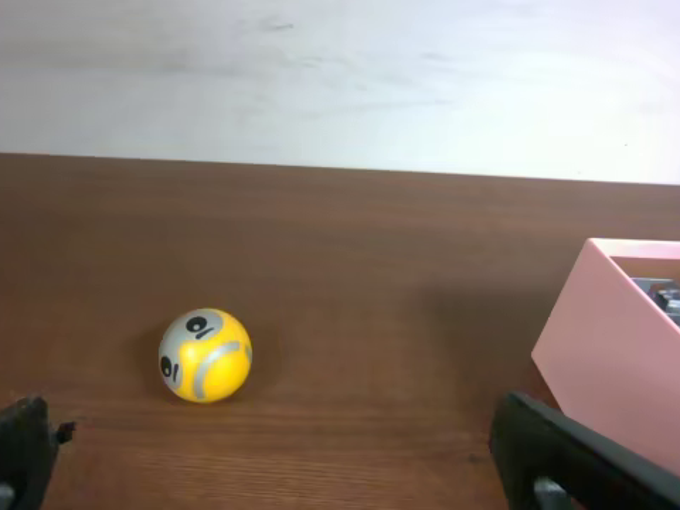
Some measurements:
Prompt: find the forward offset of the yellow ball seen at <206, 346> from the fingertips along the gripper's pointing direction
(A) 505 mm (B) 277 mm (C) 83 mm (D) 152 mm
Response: D

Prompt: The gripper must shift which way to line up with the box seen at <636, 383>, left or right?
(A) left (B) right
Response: B

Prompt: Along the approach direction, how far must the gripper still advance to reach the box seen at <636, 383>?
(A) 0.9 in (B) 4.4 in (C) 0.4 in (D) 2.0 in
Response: B

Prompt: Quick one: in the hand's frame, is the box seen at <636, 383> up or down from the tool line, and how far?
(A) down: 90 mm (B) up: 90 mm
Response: A

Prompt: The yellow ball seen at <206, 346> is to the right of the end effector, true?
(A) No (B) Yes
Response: A

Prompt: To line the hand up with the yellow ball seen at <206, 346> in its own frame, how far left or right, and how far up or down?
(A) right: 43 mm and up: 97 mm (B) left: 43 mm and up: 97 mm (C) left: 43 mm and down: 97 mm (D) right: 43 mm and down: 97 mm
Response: C

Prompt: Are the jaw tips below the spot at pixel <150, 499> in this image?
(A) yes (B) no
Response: B

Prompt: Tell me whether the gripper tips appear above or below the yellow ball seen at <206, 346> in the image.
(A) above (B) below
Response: B

